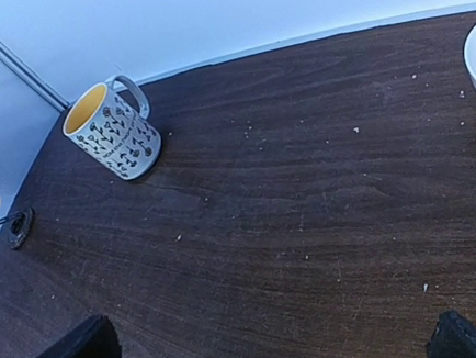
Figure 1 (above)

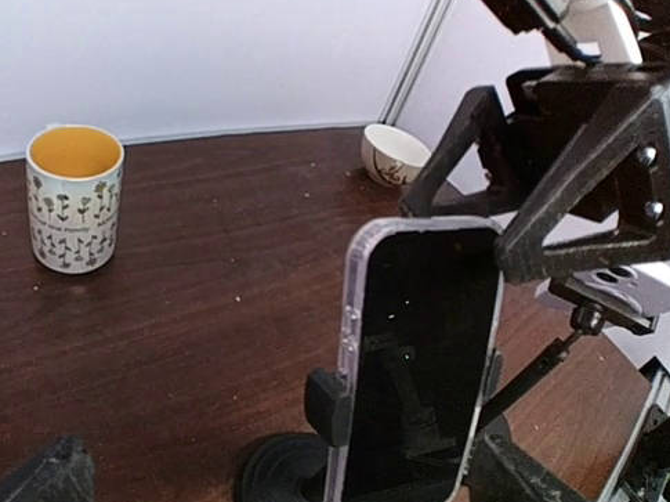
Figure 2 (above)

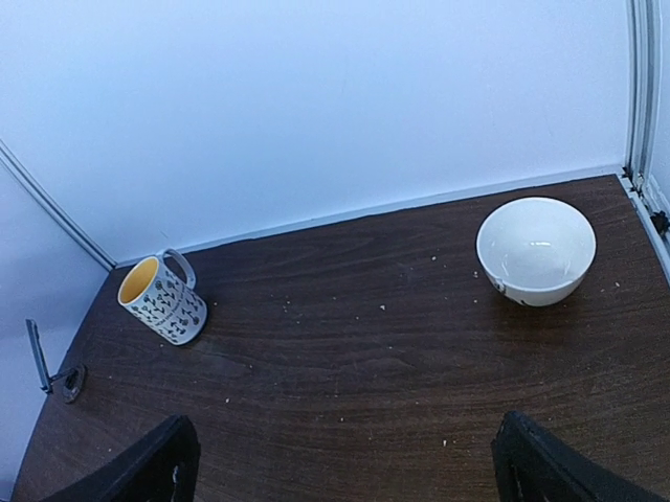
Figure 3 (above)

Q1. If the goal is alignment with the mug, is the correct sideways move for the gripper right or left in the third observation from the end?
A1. left

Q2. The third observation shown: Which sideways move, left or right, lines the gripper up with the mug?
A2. left

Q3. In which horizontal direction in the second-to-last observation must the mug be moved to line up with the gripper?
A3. right

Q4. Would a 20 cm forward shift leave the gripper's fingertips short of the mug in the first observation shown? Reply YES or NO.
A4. YES

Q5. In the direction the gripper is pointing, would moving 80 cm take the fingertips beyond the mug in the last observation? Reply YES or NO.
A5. YES

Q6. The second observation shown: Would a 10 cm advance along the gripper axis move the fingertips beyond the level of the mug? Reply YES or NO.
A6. NO

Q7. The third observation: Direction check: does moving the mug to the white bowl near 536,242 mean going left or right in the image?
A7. right

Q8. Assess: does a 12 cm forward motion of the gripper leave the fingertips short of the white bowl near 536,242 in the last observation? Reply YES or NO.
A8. YES

